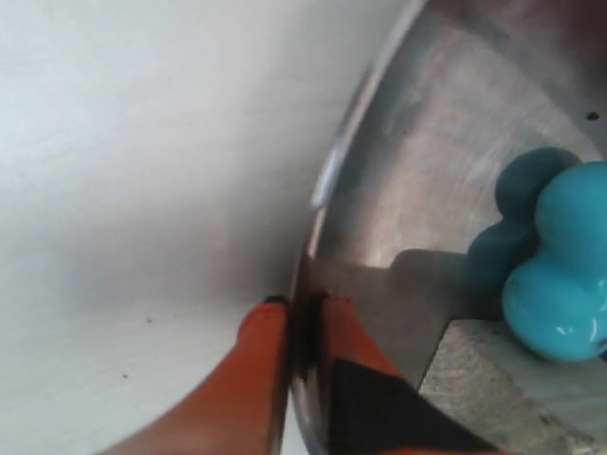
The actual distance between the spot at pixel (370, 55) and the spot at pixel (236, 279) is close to 6.4 cm.
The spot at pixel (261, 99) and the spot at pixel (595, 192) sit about 8.4 cm from each other.
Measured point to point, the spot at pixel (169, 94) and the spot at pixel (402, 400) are 7.4 cm apart.
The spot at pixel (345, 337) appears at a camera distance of 9.4 cm.
